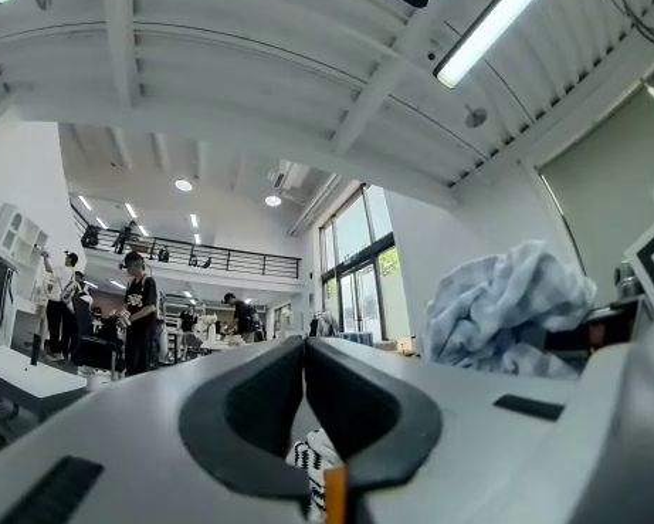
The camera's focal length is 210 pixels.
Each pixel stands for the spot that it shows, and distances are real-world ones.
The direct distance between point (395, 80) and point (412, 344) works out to 11.8 feet.
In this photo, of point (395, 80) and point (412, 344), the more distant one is point (412, 344).
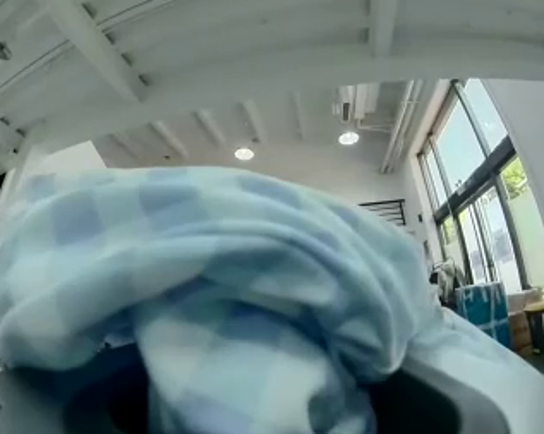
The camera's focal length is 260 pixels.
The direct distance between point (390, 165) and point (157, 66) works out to 20.7 feet.
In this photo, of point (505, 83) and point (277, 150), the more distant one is point (277, 150).
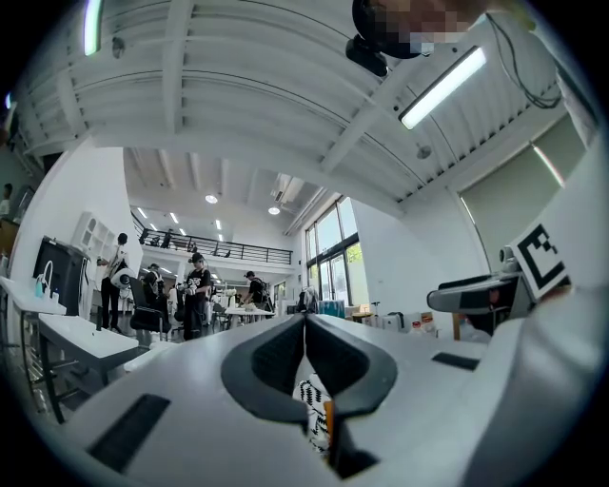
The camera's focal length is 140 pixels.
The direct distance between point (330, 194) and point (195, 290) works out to 16.6 feet.
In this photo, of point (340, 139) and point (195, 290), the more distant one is point (195, 290).
